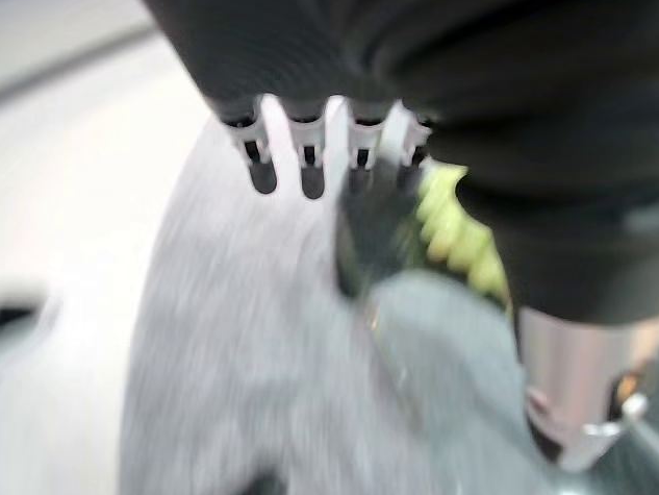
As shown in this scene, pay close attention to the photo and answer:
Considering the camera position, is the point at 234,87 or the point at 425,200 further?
the point at 425,200

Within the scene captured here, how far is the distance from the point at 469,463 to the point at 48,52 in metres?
1.335

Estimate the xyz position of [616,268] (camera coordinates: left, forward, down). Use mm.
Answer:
(-57, 64, 4)

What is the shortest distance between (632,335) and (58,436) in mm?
739

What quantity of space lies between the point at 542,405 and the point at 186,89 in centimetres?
112.7

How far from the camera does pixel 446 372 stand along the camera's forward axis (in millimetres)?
655

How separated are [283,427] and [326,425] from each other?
0.076 meters

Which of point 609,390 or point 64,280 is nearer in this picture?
point 609,390

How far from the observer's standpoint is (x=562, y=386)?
0.106 m

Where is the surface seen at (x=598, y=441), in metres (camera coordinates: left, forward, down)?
(-0.108, 0.124, 0.078)

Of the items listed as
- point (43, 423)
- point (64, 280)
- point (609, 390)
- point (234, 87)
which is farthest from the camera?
point (64, 280)

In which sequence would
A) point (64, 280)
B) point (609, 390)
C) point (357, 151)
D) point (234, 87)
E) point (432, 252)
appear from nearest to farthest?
point (234, 87), point (609, 390), point (357, 151), point (432, 252), point (64, 280)

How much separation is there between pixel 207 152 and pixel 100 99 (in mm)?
344

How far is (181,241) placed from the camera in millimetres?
736

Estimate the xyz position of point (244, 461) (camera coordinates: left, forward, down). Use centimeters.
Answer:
(14.2, 53.5, 35.7)

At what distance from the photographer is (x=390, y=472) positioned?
54.7 cm

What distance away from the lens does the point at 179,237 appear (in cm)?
74.1

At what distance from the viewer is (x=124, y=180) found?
80.3 centimetres

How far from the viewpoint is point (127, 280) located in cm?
67.8

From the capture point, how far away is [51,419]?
0.538 m

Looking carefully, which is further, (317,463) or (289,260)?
(289,260)

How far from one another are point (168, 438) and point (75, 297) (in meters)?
0.333

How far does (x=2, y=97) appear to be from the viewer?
84.5 cm
